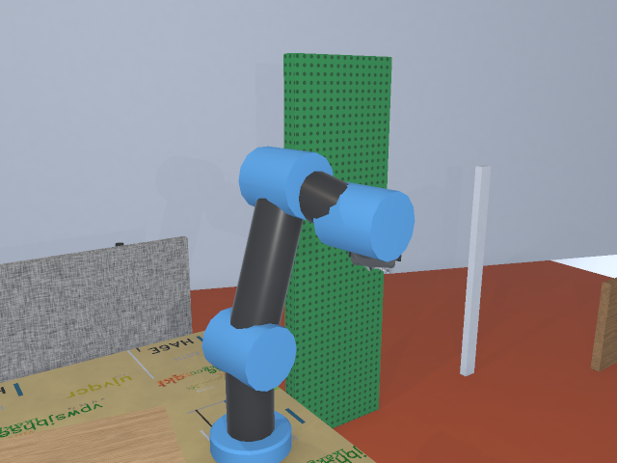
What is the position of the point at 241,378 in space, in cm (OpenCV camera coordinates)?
(-9.5, 20.9, 84.6)

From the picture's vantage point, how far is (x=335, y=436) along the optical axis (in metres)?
0.967

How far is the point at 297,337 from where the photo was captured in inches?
94.54

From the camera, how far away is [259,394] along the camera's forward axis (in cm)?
88.0

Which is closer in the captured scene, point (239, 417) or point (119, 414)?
point (239, 417)

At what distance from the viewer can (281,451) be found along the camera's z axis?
0.897 m

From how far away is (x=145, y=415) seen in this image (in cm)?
102.9

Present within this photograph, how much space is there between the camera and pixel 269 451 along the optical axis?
879 millimetres

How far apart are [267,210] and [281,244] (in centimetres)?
5.2

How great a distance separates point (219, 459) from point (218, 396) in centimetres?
20.3

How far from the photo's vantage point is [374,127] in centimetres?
240.3

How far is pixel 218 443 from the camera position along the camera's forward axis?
0.892m

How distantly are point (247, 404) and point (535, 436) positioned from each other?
2.107 meters

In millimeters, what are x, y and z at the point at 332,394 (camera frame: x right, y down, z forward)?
(103, 708, 2581)

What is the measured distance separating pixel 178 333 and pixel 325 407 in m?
1.294

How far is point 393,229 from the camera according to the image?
801mm

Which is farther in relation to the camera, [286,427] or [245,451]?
[286,427]

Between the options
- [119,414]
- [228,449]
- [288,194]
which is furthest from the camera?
[119,414]

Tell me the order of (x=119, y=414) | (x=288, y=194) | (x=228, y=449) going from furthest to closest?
(x=119, y=414) > (x=228, y=449) > (x=288, y=194)

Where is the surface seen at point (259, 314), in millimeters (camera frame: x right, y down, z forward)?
(-70, 120, 858)

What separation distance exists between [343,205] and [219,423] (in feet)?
1.350

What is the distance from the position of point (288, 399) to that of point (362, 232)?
44.0cm

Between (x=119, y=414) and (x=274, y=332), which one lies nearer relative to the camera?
(x=274, y=332)
